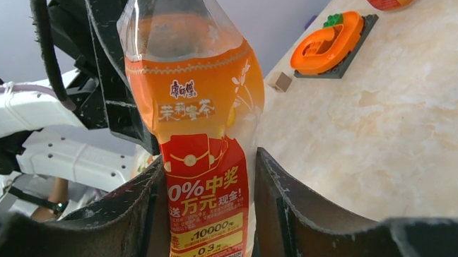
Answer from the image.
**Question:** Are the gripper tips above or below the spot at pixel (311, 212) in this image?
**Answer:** above

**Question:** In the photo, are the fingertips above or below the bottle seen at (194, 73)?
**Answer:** below

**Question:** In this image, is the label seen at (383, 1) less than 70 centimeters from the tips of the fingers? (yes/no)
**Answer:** yes

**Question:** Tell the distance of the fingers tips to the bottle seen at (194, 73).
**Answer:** around 4.9 centimeters

